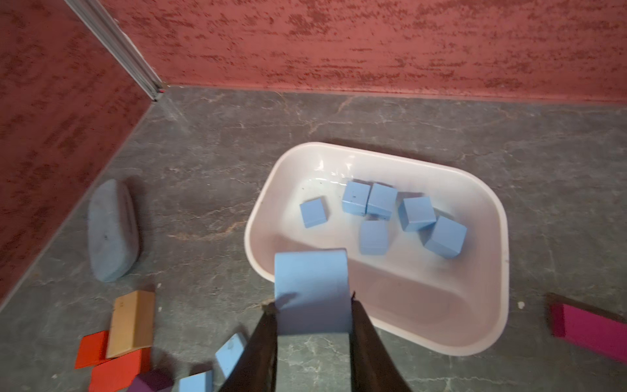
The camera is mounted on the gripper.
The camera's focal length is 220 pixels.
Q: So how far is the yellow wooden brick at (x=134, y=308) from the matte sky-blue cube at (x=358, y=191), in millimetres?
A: 298
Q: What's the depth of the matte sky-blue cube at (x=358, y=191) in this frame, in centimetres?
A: 27.7
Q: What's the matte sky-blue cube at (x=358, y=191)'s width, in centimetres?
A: 3.0
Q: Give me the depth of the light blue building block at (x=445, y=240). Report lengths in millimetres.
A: 235
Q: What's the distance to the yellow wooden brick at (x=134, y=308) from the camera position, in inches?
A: 10.2
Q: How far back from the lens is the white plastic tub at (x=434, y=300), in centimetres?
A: 23.6
